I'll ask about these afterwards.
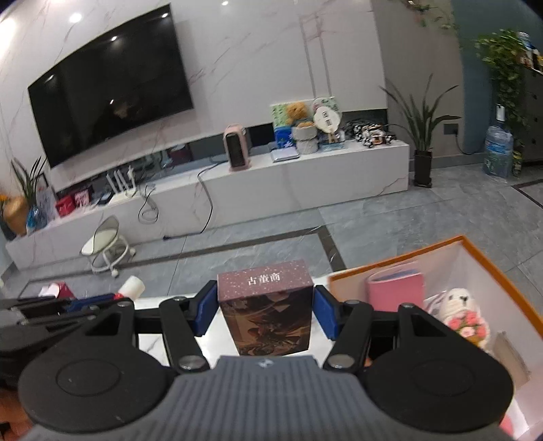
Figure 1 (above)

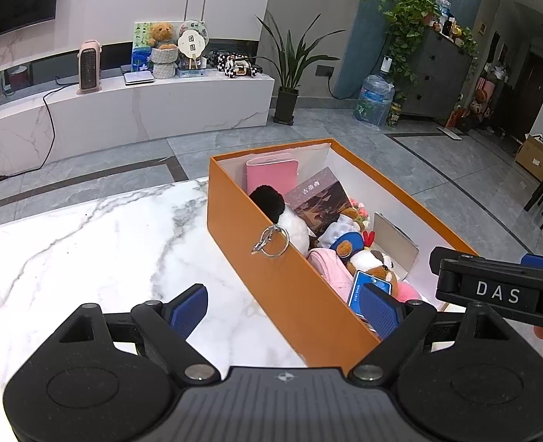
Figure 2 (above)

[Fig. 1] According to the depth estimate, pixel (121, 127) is 1.28 metres from the camera.
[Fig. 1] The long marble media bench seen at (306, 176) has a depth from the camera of 1.37 metres.
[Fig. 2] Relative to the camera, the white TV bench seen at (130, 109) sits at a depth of 1.19 metres.
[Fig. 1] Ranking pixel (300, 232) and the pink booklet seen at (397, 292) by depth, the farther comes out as pixel (300, 232).
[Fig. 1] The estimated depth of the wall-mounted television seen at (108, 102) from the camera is 1.19 metres.
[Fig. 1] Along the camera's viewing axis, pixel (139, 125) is 1.30 metres out.
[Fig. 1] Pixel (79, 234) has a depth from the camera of 1.45 metres.
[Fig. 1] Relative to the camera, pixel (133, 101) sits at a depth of 1.21 metres.
